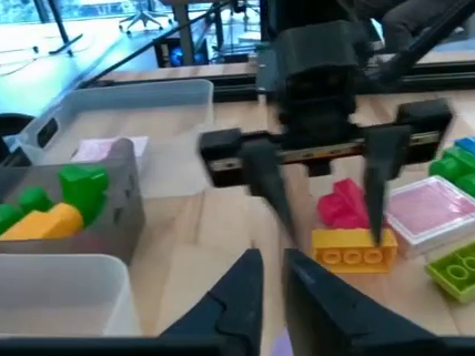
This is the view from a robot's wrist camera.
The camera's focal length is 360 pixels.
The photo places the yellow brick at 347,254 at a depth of 11 in.
